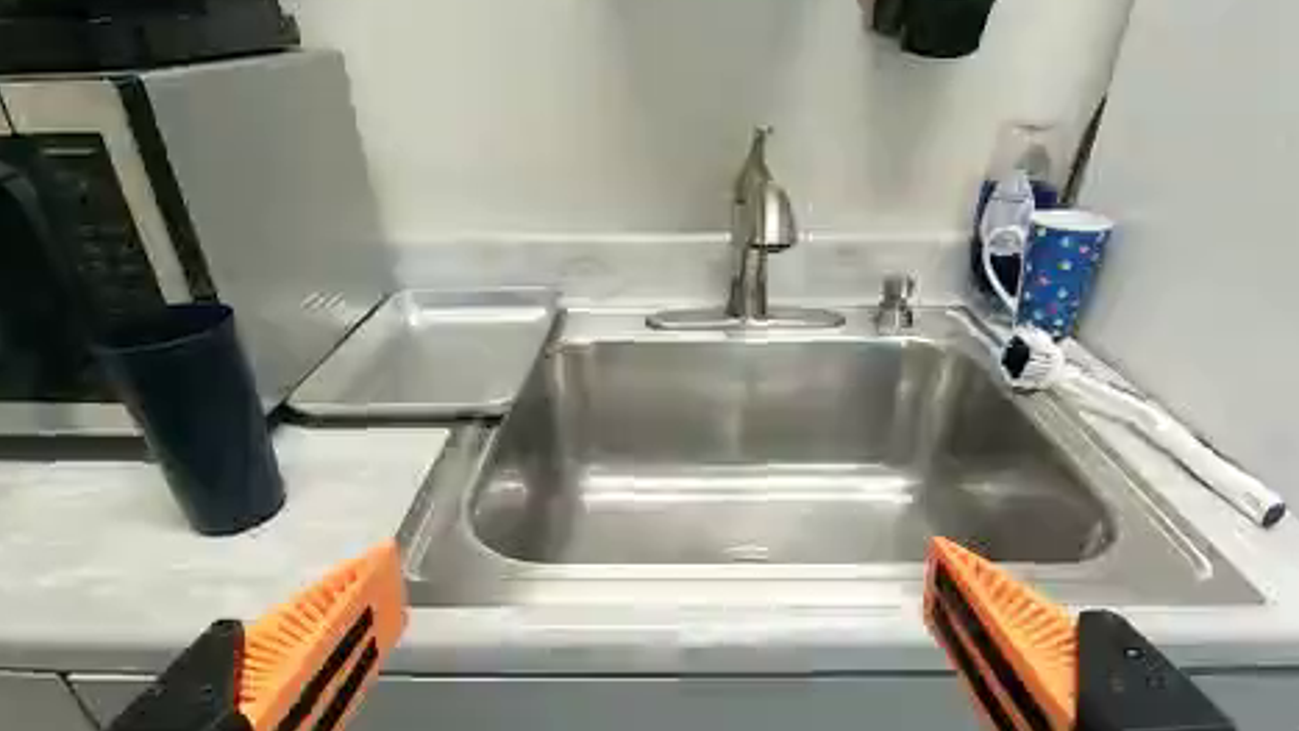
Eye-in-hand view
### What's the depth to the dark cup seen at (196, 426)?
roughly 44.6 centimetres

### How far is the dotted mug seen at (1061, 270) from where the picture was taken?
roughly 71.2 centimetres

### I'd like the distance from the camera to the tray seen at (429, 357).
roughly 74.0 centimetres

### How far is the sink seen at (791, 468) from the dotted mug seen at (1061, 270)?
roughly 37.0 centimetres

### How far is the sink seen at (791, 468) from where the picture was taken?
roughly 82.6 centimetres

